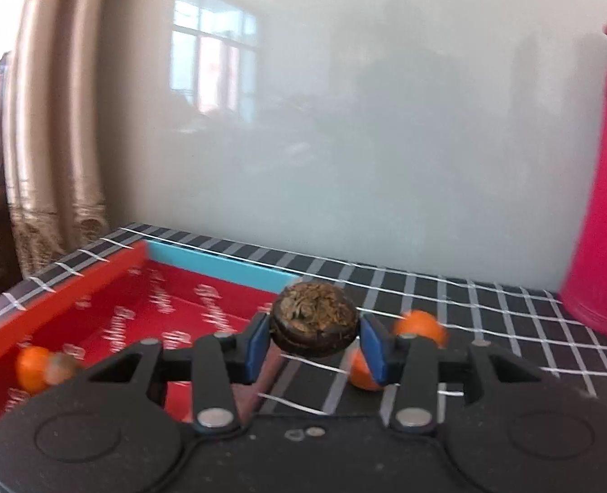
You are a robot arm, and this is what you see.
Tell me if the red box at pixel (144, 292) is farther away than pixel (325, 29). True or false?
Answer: False.
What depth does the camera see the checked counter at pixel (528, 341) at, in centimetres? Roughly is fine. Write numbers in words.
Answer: Twenty-seven centimetres.
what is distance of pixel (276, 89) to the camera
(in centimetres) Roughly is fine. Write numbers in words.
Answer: Forty-two centimetres.
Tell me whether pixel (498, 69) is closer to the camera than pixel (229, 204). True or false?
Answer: True.
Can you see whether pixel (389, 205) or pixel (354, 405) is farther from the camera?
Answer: Pixel (389, 205).
